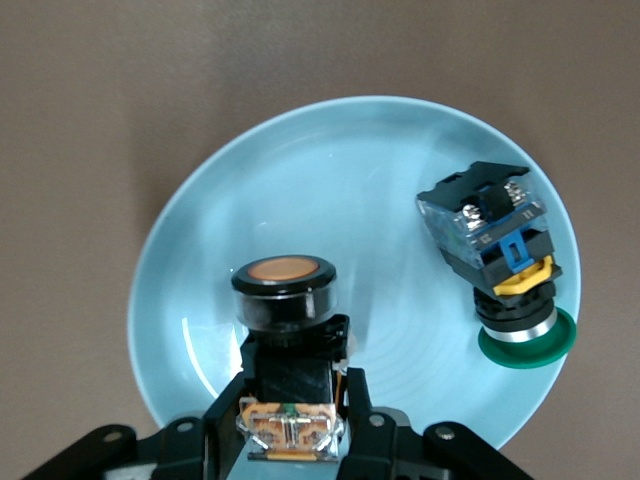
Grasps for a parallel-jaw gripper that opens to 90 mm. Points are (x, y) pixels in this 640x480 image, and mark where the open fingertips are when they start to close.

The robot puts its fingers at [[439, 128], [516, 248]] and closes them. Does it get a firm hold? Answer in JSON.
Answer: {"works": false, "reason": "too_narrow"}

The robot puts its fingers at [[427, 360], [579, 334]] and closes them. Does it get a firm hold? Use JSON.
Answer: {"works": false, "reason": "slips"}

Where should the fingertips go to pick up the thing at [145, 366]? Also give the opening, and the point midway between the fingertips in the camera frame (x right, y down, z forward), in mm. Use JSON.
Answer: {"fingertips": [[409, 223], [551, 161]], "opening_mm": 62, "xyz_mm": [63, -21, 154]}

